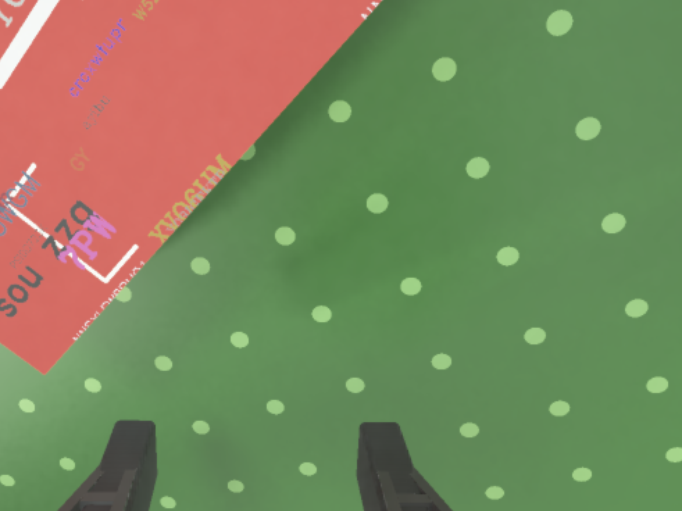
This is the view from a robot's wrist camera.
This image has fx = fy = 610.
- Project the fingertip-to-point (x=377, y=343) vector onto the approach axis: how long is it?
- 0.024 metres
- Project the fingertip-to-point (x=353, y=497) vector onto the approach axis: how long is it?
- 0.030 metres
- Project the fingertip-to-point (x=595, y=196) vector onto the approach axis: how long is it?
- 0.015 metres
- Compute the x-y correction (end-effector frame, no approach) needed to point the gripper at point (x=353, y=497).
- 0.025 metres to the right, then 0.038 metres down
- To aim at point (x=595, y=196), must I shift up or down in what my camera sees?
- up
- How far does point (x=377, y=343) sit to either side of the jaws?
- 0.027 metres to the right
